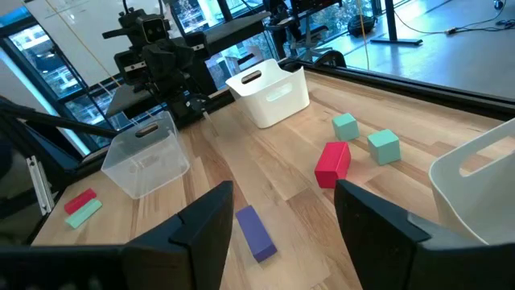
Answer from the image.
The purple-blue block at (260, 242) is how far from the camera (m)? Tell me briefly. About 0.283 m from the camera.
Quick one: depth of the teal block at (383, 140) (m)? Tell me briefly. Roughly 0.323 m from the viewpoint.
For a two-finger grasp, how wide is the red block at (333, 164) (m)? Tell me briefly. The red block at (333, 164): about 0.040 m.
